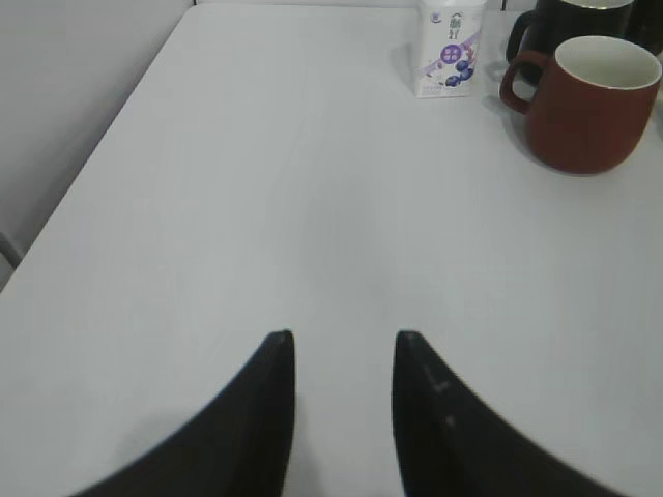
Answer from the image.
In the eye-in-hand camera, the up/down gap between the gripper's aim and the white bottle at column 450, row 23 is 8.4 cm up.
From the end effector fingertips to the red handle at column 540, row 59 it is 40.1 cm.
Measured along the approach axis, the fingertips are short of the white bottle at column 450, row 23 by 39.3 cm.
The left/right gap between the gripper fingers and the white bottle at column 450, row 23 measures 10.0 cm right.
